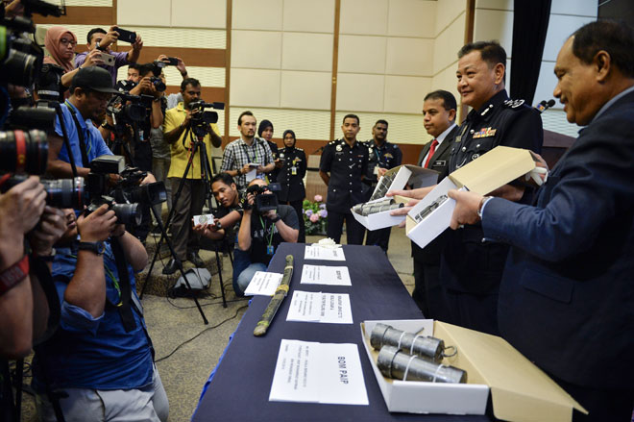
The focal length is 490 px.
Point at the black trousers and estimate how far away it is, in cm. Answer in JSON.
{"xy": [185, 215], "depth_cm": 452.4}
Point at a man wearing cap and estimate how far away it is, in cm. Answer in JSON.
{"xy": [82, 123], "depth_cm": 248.0}
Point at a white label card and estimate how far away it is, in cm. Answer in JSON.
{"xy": [318, 374], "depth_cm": 149.1}
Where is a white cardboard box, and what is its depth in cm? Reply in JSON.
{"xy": [471, 180], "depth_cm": 179.7}
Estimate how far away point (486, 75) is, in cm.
247.4
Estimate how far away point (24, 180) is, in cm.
129.8
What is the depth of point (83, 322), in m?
1.87
